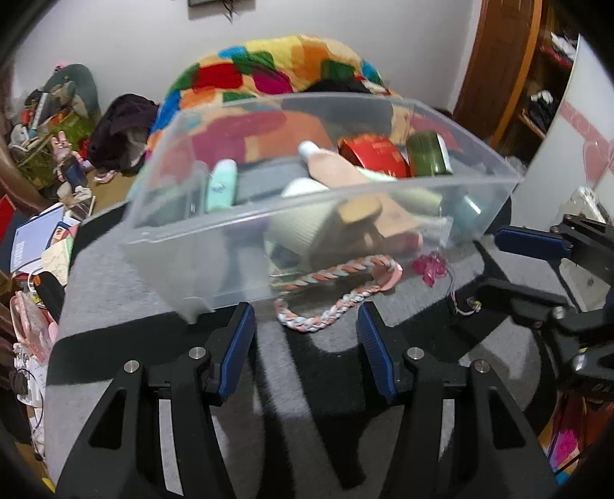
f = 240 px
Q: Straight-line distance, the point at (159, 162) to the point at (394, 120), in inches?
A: Approx. 9.5 in
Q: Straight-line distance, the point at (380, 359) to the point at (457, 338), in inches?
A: Approx. 3.1 in
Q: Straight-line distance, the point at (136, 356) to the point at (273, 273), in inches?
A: Approx. 4.1 in
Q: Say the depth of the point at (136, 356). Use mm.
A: Approx. 104 mm
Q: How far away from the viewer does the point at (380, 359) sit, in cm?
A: Approx. 7.9 cm
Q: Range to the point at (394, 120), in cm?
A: Approx. 23.0 cm
